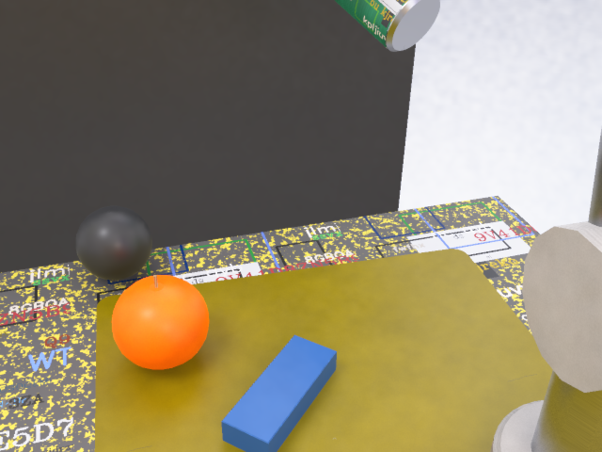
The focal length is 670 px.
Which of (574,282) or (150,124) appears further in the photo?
(150,124)

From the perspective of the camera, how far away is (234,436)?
448mm

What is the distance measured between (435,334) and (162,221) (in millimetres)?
504

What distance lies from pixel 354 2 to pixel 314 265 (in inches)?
9.67

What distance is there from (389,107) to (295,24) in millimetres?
190

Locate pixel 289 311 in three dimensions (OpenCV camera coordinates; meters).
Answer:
(-0.010, 0.073, 0.575)

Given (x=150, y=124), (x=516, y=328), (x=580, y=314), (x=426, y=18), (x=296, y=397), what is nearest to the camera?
(x=580, y=314)

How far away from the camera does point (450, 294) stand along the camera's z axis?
0.597 metres

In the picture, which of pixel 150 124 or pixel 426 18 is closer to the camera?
pixel 426 18

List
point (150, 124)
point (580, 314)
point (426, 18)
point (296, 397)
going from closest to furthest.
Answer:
1. point (580, 314)
2. point (296, 397)
3. point (426, 18)
4. point (150, 124)

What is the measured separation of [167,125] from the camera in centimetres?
86.8

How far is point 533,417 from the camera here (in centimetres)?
43.3

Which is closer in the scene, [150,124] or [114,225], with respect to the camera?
[114,225]

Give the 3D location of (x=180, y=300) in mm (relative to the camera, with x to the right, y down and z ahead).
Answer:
(-88, 55, 487)

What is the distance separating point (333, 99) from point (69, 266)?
0.446 metres

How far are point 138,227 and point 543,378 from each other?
355 mm

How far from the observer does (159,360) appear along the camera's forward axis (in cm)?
48.3

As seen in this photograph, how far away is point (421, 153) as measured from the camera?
8.041 ft

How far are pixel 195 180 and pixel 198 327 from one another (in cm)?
45.5

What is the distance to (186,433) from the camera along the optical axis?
463 millimetres

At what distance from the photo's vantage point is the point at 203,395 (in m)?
0.493

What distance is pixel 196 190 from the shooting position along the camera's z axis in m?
0.930

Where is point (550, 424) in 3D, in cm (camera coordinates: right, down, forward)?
(14.2, 11.3, 38.0)
